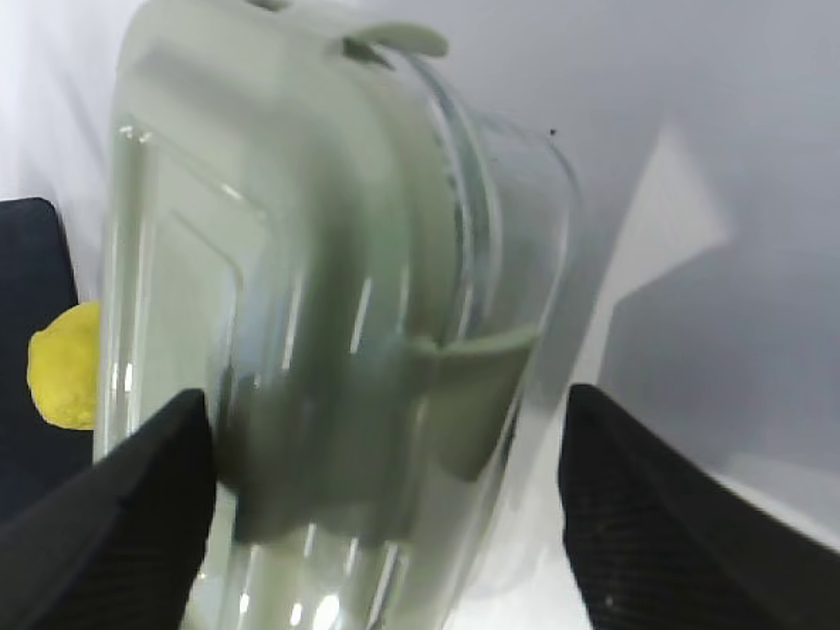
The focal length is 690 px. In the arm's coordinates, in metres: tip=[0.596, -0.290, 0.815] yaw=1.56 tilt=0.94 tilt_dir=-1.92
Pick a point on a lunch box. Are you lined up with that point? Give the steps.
Lunch box: pixel (329, 328)
Where the gripper would land if it went straight down: (382, 434)
Error right in the picture ≈ 0.017 m (as if seen from straight overhead; perspective puts the point's pixel left of the landing spot)
Error up in the picture ≈ 0.025 m
Picture right, in the arm's axes = (cos(yaw), sin(yaw)) = (cos(1.56), sin(1.56)) = (0.011, 1.000)
Picture up, in the arm's axes = (-sin(yaw), cos(yaw)) = (-1.000, 0.011)
Move = error right * picture right + error up * picture up = 0.017 * (0.011, 1.000) + 0.025 * (-1.000, 0.011) = (-0.025, 0.017) m
New position = tip + move = (0.596, -0.290) + (-0.025, 0.017) = (0.571, -0.273) m
Distance to move = sqrt((-0.025)^2 + 0.017^2) = 0.030 m
Lined up (within 0.02 m)? 0.030 >= 0.02, so no
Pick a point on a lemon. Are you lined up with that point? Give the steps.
Lemon: pixel (63, 368)
Where the gripper would land if it went straight down: (382, 434)
Error right in the picture ≈ -0.188 m
Error up in the picture ≈ -0.026 m (as if seen from straight overhead; perspective puts the point's pixel above the landing spot)
Picture right, in the arm's axes = (cos(yaw), sin(yaw)) = (cos(1.56), sin(1.56)) = (0.011, 1.000)
Picture up, in the arm's axes = (-sin(yaw), cos(yaw)) = (-1.000, 0.011)
Move = error right * picture right + error up * picture up = -0.188 * (0.011, 1.000) + (-0.026) * (-1.000, 0.011) = (0.024, -0.188) m
New position = tip + move = (0.596, -0.290) + (0.024, -0.188) = (0.620, -0.478) m
Distance to move = sqrt(0.024^2 + (-0.188)^2) = 0.190 m
Lined up (within 0.02 m)? 0.190 >= 0.02, so no
